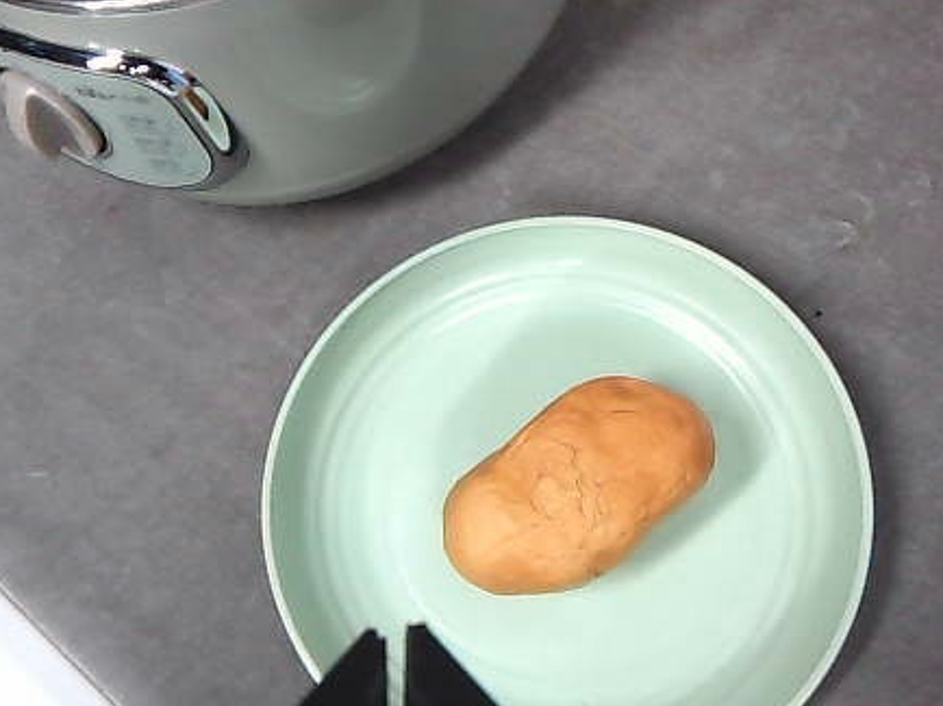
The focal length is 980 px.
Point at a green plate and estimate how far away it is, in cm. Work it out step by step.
Location: (657, 672)
Opposite edges: (275, 432), (863, 572)
Size in the image = √((863 − 275)² + (572 − 432)²) = 604 px
Actual size ≈ 19.7 cm
Distance = focal length × actual size / size in the image = 980 × 19.7 / 604 = 32.0 cm
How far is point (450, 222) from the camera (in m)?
0.392
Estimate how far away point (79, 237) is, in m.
0.427
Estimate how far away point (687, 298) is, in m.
0.347
